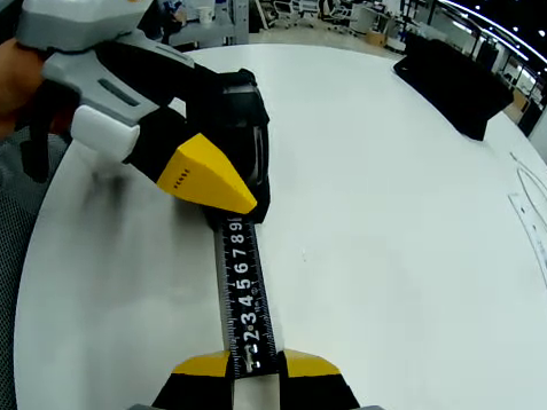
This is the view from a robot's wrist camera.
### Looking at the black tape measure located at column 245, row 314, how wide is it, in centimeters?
2.3 centimeters

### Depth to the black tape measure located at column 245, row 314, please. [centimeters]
11.9 centimeters

